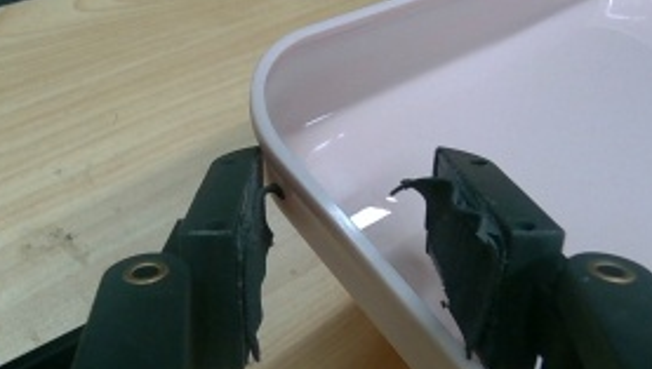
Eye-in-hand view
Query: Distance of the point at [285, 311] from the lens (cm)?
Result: Estimated at 19.4 centimeters.
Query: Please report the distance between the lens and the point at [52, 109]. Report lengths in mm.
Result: 218 millimeters or so.
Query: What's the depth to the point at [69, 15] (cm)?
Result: 25.0 centimeters from the camera.
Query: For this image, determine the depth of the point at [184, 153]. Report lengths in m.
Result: Close to 0.222 meters.
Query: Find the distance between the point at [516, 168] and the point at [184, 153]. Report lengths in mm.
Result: That's roughly 135 millimeters.
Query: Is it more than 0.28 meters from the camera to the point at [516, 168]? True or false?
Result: False
